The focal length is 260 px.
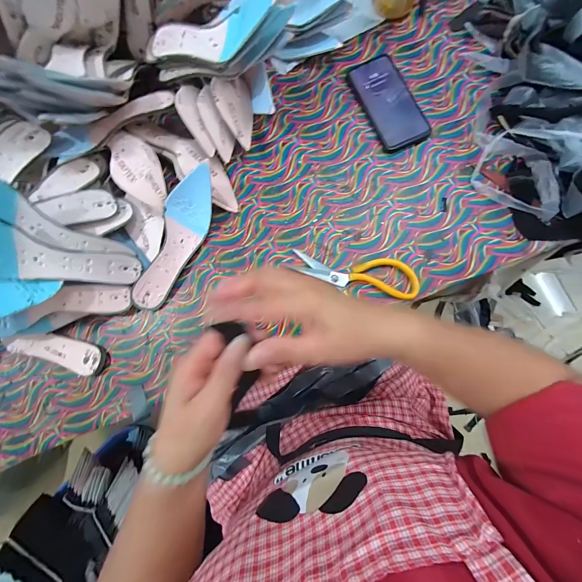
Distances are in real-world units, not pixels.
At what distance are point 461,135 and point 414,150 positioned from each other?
77 mm

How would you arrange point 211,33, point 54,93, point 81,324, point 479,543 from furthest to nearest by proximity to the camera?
point 81,324 > point 211,33 > point 54,93 > point 479,543

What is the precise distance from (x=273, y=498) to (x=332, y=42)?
2.131 ft

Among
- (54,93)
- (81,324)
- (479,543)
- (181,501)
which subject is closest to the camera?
(479,543)

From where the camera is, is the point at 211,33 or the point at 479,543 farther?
the point at 211,33

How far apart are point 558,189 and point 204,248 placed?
0.52m

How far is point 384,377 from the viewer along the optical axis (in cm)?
44.5

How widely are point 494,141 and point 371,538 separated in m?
0.50

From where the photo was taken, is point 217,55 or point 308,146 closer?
point 217,55

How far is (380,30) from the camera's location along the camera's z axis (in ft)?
1.52

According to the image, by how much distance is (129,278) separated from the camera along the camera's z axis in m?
0.40

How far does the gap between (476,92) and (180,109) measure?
0.47 metres

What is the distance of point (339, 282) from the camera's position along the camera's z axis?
1.291 feet

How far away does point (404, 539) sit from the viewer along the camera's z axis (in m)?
0.17

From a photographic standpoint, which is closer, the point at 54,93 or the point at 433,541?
the point at 433,541

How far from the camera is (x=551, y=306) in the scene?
100.8cm

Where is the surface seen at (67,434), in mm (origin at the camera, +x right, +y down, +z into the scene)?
(-341, 219, 402)

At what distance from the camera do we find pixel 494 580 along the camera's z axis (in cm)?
14.4

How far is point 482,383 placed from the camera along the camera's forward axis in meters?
0.26

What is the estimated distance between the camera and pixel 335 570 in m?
0.17

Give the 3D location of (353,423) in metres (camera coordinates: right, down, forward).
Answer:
(0.093, 0.198, 0.393)

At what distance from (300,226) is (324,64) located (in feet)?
0.98

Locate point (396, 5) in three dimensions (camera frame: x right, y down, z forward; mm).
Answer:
(178, -481, 443)
